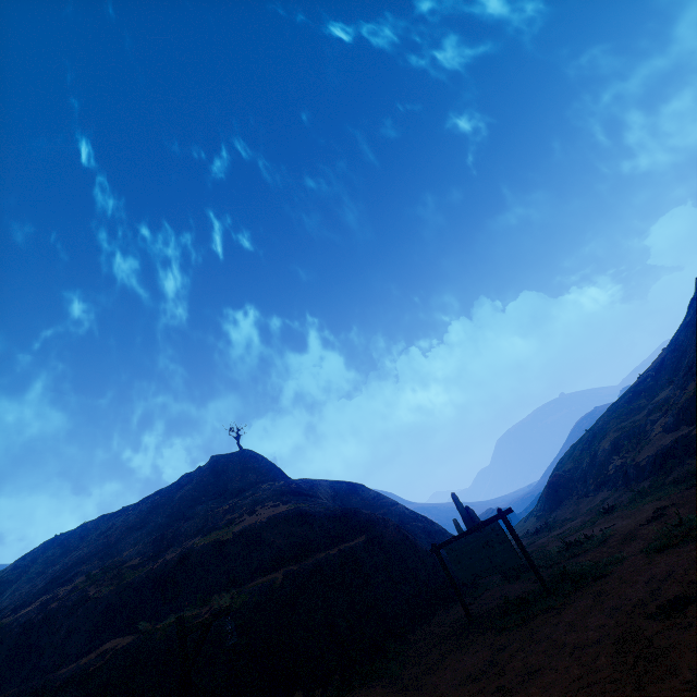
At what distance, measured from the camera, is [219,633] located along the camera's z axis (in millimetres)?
11094

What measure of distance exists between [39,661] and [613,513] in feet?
92.7

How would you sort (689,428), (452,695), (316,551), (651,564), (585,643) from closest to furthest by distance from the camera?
(585,643), (452,695), (651,564), (316,551), (689,428)

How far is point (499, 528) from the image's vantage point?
10.1 metres

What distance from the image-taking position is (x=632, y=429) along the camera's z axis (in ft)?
97.1

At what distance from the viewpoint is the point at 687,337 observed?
1337 inches

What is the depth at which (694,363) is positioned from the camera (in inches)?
989

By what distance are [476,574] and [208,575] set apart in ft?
38.8

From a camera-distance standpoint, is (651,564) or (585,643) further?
(651,564)

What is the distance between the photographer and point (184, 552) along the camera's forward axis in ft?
59.0

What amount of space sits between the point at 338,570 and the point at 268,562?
379 centimetres

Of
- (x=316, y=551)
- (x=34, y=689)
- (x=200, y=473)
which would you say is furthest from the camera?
(x=200, y=473)

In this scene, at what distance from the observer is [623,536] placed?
1175 centimetres

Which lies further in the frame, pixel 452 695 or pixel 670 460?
pixel 670 460

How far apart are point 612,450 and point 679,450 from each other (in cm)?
1267

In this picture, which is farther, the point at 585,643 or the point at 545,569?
the point at 545,569

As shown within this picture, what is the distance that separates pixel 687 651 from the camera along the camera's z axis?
4137 mm

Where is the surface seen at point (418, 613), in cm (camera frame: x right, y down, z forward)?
(268, 1010, 1327)

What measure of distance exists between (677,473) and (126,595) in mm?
28278

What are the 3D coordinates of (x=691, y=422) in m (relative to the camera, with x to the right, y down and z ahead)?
(20.78, 4.46, 21.14)

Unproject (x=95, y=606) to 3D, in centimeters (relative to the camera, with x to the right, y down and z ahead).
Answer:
(-1194, 1215, 1644)

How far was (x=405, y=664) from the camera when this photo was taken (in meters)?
9.33

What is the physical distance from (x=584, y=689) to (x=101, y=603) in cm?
2036
